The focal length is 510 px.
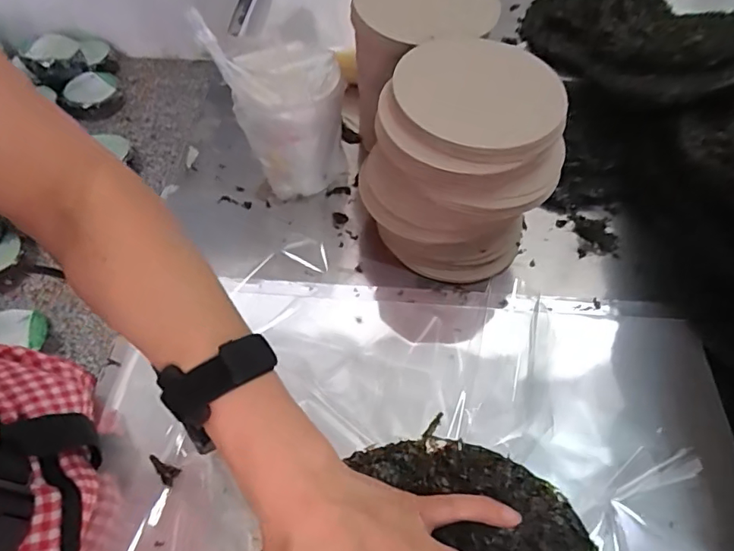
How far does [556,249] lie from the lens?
0.549 meters

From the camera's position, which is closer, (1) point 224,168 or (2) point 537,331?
(2) point 537,331

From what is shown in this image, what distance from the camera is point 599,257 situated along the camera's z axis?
21.17 inches

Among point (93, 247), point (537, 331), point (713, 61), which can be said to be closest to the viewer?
point (93, 247)

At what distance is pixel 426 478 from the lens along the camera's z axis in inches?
12.52

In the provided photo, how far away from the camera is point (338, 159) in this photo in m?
0.574

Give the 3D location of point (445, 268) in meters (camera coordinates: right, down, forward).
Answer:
(0.080, -0.007, 0.509)

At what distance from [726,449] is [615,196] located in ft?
0.961

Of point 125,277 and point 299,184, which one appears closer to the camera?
point 125,277

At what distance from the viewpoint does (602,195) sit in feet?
1.892

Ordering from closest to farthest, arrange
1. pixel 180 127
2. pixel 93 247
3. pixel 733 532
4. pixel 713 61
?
1. pixel 93 247
2. pixel 733 532
3. pixel 713 61
4. pixel 180 127

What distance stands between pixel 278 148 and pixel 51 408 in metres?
0.299

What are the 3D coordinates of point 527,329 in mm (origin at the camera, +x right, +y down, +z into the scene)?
(153, 52, 475)

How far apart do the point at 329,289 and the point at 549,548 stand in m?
0.300

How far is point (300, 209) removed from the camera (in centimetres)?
58.2

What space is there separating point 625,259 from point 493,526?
35.6 cm

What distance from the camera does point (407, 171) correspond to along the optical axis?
434mm

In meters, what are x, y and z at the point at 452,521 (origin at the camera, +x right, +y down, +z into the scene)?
(0.050, 0.144, 0.292)

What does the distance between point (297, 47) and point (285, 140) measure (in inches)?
3.31

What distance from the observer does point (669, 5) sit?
29.48 inches

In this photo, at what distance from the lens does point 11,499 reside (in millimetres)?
305

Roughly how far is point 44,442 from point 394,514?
0.240 metres

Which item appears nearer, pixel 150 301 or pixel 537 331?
pixel 150 301
